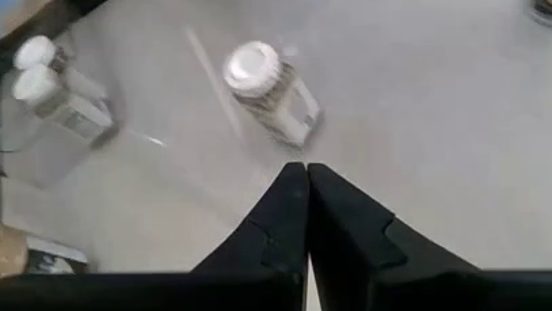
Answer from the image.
Width-wise, the white-topped jar seen at (265, 83) comes in at 0.048 metres.
The distance from the camera to the white-topped jar seen at (265, 83) is 0.327 metres.
